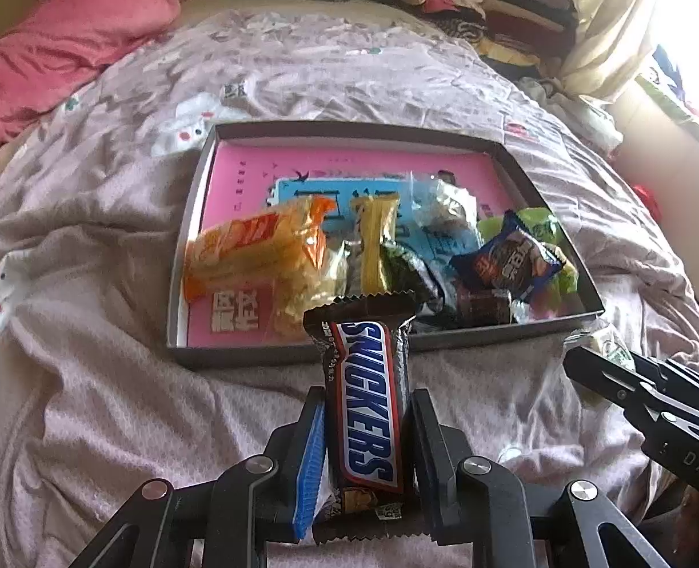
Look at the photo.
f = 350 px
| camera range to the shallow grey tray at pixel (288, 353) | 17.9 cm. |
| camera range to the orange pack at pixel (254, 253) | 18.8 cm. |
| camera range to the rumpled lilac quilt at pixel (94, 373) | 15.8 cm. |
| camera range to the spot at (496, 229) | 26.6 cm. |
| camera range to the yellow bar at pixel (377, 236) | 23.1 cm. |
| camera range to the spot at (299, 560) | 12.8 cm. |
